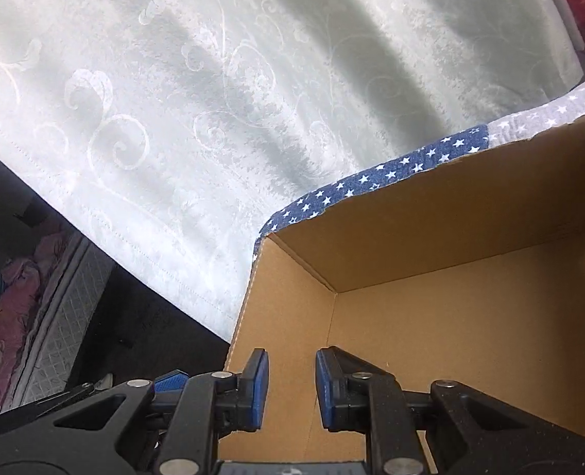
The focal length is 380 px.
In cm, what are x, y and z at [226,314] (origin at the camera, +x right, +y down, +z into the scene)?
(-9.1, 10.7, 52.4)

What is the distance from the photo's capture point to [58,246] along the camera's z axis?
6.574 ft

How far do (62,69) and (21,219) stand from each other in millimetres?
3312

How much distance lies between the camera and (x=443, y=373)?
0.275 metres

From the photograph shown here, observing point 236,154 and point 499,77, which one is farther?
point 499,77

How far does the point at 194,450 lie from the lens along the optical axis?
0.061m

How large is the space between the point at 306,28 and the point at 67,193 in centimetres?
61.3

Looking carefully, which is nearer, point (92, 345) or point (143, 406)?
point (143, 406)

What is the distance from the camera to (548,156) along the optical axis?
0.708ft

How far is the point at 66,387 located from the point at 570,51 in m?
2.357

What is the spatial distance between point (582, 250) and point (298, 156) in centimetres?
48.0

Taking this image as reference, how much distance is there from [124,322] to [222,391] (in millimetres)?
2136

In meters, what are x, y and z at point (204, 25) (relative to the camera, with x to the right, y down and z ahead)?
(-0.124, -0.302, 0.480)

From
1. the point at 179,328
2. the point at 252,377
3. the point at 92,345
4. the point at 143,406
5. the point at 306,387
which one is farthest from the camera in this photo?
the point at 92,345

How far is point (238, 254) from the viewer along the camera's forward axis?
0.566 metres

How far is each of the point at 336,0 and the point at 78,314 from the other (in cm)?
174.2

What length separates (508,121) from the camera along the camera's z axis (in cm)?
38.1

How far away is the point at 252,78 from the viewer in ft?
1.807

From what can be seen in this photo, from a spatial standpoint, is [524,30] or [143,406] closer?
[143,406]

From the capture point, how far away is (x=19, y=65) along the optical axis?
1.121ft

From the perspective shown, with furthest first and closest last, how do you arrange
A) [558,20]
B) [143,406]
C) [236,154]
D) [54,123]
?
[558,20]
[236,154]
[54,123]
[143,406]

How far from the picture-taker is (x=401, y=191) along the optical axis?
281 millimetres

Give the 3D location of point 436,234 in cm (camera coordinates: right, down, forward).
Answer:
(11.9, -0.4, 30.5)
